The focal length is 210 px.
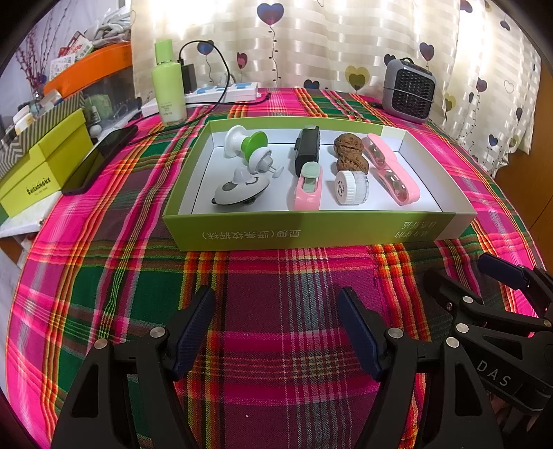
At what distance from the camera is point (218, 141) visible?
0.713ft

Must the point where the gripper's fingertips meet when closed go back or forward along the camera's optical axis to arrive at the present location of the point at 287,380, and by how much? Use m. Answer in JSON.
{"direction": "back", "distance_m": 0.039}

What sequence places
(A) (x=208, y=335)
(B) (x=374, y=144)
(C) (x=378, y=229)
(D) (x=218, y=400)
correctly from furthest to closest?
1. (B) (x=374, y=144)
2. (C) (x=378, y=229)
3. (A) (x=208, y=335)
4. (D) (x=218, y=400)

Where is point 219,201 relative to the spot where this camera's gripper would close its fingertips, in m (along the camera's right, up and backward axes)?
(-0.040, 0.059, -0.016)

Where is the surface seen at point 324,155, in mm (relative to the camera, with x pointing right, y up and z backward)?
(52, 86, -214)

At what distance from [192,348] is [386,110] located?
19.35 inches

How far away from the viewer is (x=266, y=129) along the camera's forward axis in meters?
0.211

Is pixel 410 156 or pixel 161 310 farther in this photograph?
pixel 410 156

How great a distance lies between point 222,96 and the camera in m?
0.317

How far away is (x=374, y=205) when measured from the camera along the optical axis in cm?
16.9

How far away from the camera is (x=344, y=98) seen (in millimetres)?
391

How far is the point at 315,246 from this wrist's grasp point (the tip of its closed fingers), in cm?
3.9

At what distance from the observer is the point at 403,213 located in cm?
11.6

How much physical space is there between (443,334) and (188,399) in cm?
16.2

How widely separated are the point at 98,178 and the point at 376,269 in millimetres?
333

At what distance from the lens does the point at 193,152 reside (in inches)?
6.26

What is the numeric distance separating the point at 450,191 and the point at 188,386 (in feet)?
0.845

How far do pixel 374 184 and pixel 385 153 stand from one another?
0.041 meters

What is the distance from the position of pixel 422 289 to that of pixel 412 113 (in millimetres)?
396

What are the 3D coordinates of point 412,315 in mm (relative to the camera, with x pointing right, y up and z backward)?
(88, -52, -110)

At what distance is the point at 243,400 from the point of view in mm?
84

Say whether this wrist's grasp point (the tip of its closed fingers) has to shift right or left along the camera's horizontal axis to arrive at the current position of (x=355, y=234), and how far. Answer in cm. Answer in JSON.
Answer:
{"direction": "right", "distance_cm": 5.1}

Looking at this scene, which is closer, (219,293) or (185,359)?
(185,359)

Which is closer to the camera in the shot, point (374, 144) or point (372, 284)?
point (372, 284)

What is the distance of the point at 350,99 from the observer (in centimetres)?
39.1

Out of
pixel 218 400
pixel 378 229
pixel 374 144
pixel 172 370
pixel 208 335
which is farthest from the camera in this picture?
pixel 374 144

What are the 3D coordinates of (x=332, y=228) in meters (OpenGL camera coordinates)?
(0.034, 0.004, -0.125)
